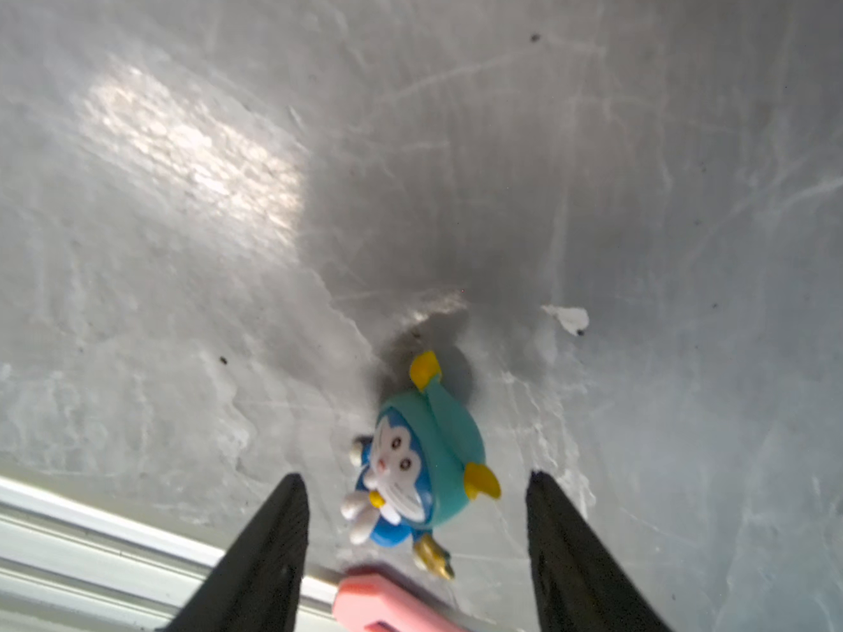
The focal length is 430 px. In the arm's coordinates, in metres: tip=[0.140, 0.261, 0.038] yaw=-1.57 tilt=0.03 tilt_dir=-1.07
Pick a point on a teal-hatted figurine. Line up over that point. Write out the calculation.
Teal-hatted figurine: at (425, 474)
Spot straight below the gripper: (420, 486)
Gap right in the image ~ 0.001 m
Gap up in the image ~ 0.001 m
Image right, in the arm's axes = (cos(yaw), sin(yaw)) = (cos(-1.57), sin(-1.57)) = (0.001, -1.000)
Image up, in the arm's axes = (-sin(yaw), cos(yaw)) = (1.000, 0.001)
Move = gap right * image right + gap up * image up = 0.001 * (0.001, -1.000) + 0.001 * (1.000, 0.001) = (0.001, -0.001) m
New position = tip + move = (0.140, 0.261) + (0.001, -0.001) = (0.141, 0.260) m
Length of the move = sqrt(0.001**2 + (-0.001)**2) = 0.001 m
Already lined up (within 0.02 m)? 0.001 < 0.02, so yes
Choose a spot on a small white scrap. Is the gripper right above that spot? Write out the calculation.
Small white scrap: at (573, 317)
Spot straight below the gripper: (420, 486)
Gap right in the image ~ 0.040 m
Gap up in the image ~ 0.026 m
Image right, in the arm's axes = (cos(yaw), sin(yaw)) = (cos(-1.57), sin(-1.57)) = (0.001, -1.000)
Image up, in the arm's axes = (-sin(yaw), cos(yaw)) = (1.000, 0.001)
Move = gap right * image right + gap up * image up = 0.040 * (0.001, -1.000) + 0.026 * (1.000, 0.001) = (0.026, -0.040) m
New position = tip + move = (0.140, 0.261) + (0.026, -0.040) = (0.166, 0.221) m
Length of the move = sqrt(0.026**2 + (-0.040)**2) = 0.048 m
Lined up (within 0.02 m)? 0.048 >= 0.02, so no
